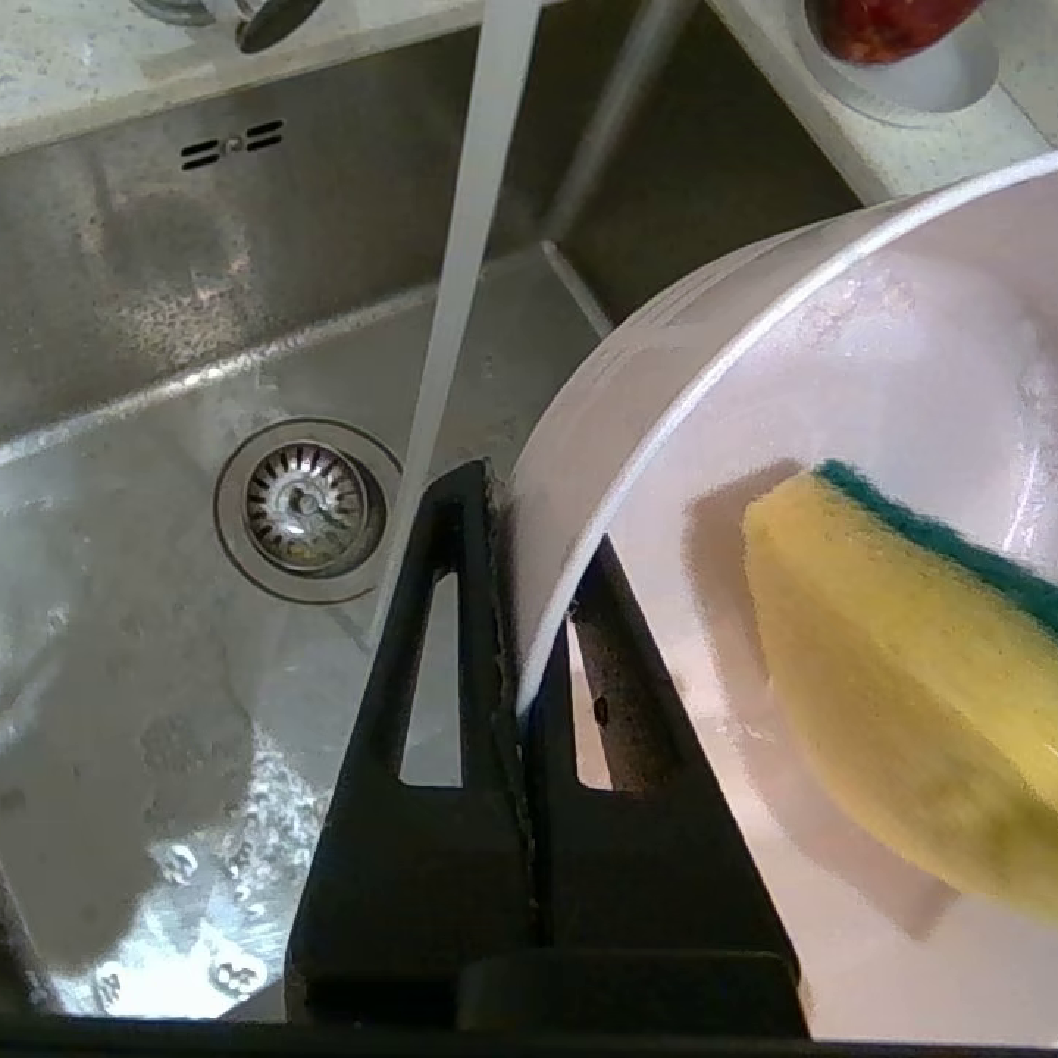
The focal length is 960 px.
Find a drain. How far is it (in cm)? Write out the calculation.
Position in the image: (310, 475)
Edge pixels: (216, 492), (385, 524)
Size in the image = sqrt((385 - 216)**2 + (524 - 492)**2) = 172 px
Real size ~ 10.0 cm
Depth = focal length * real size / size in the image = 960 * 10.0 / 172 = 55.8 cm
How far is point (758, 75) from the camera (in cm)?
45.4
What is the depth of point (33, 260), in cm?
42.6
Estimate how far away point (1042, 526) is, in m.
0.179
